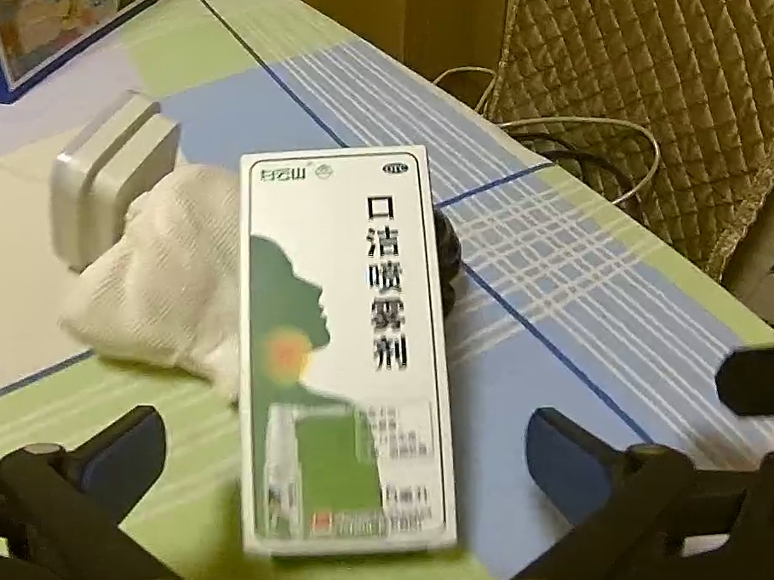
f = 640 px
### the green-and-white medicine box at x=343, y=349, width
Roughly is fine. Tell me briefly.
Looks like 6 cm.

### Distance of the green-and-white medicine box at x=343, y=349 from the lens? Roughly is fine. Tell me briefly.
Maybe 17 cm.

